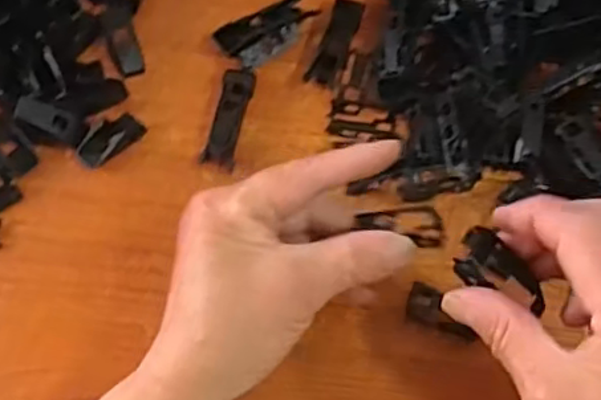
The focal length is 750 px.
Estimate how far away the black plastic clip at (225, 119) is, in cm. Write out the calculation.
Edge pixels: (243, 68), (215, 166)
Actual size: about 5.9 cm
Apparent size = sqrt((243 - 215)^2 + (166 - 68)^2) = 102 px
Depth = focal length * actual size / apparent size = 750 * 5.9 / 102 = 43.4 cm
